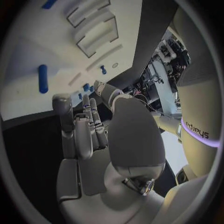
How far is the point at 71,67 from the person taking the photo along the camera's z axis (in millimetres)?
115

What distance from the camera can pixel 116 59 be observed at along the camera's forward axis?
17.0 centimetres

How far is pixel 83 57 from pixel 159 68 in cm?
313.3

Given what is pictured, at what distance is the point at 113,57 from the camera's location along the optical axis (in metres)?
0.153

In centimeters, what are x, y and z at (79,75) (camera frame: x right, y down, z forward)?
(-8.8, -8.3, 15.6)

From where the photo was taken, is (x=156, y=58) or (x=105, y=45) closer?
(x=105, y=45)

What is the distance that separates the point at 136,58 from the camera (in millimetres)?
217

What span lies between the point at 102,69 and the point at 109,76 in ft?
0.326

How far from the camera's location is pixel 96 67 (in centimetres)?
16.0

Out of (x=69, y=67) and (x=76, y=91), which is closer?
(x=69, y=67)

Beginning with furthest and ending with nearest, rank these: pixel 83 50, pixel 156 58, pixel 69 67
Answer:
pixel 156 58
pixel 69 67
pixel 83 50

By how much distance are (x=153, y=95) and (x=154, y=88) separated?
0.543ft

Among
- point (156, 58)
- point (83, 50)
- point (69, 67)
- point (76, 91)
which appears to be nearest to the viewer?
point (83, 50)

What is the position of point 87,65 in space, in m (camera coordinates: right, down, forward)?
(-0.059, -0.095, 0.140)

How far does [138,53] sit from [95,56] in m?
0.173

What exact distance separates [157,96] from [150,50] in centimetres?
144.4

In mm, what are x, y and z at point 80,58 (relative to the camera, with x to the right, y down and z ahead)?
(-66, -92, 109)

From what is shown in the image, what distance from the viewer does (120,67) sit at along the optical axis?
232mm

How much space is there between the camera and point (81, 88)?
226mm

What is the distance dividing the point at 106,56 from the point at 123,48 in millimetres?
54

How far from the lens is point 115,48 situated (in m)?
0.128

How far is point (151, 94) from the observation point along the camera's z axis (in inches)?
49.59

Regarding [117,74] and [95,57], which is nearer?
[95,57]
